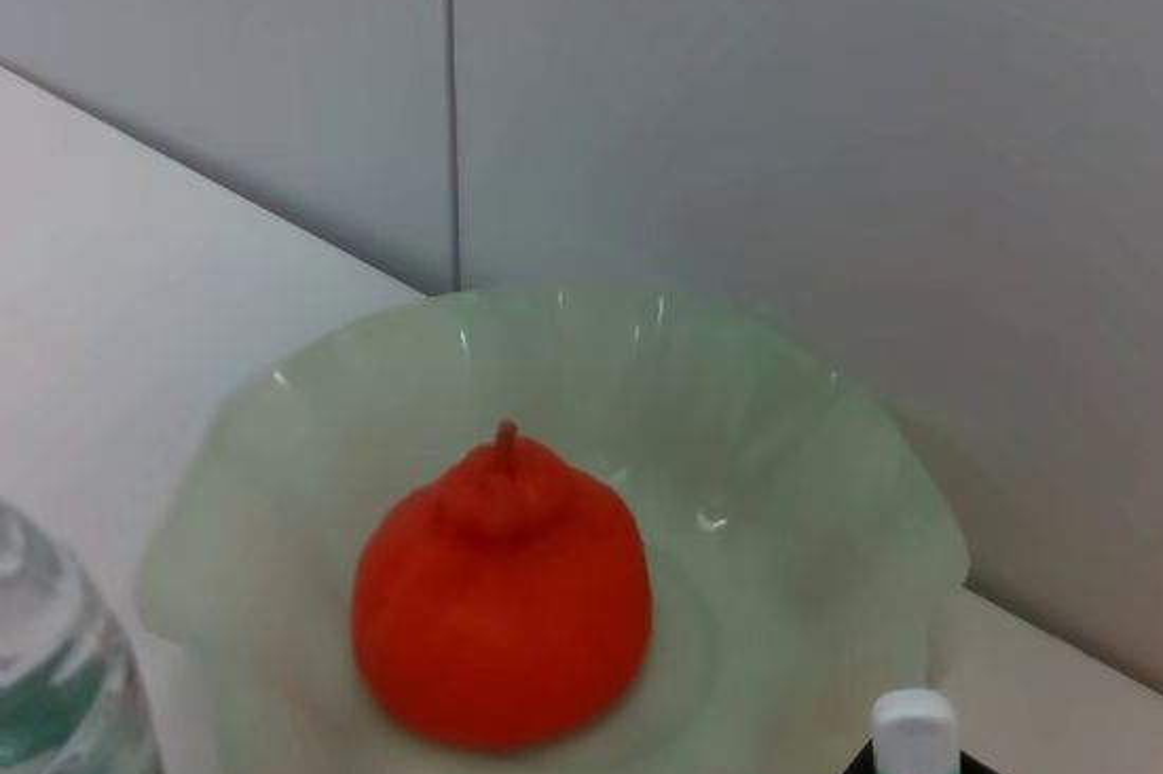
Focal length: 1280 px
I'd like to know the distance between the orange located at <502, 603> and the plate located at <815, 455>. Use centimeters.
Best guess: 12.0 cm.
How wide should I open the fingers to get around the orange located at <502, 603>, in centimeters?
Just about 8.5 cm.
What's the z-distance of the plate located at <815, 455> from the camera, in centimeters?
The depth is 40.8 cm.
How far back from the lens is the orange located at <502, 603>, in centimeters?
The depth is 33.2 cm.
